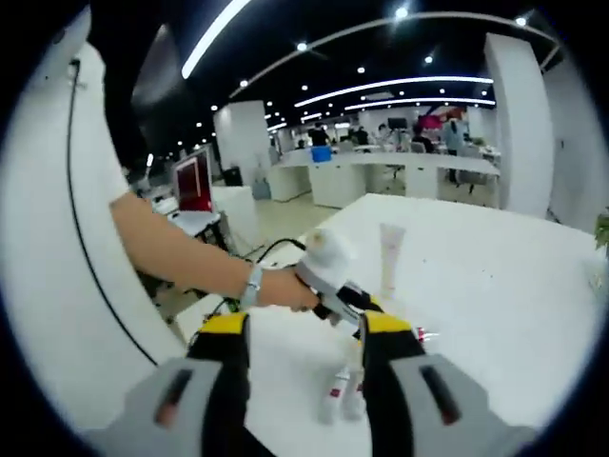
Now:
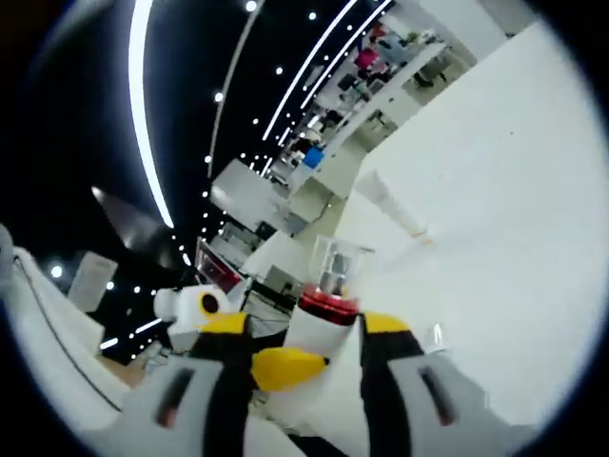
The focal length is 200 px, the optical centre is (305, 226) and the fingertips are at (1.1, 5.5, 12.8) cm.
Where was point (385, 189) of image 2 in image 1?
[399, 245]
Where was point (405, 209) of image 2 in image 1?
[396, 267]
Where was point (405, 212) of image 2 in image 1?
[395, 269]
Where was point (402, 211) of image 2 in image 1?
[394, 267]
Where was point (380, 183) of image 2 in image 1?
[399, 238]
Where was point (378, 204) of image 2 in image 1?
[385, 249]
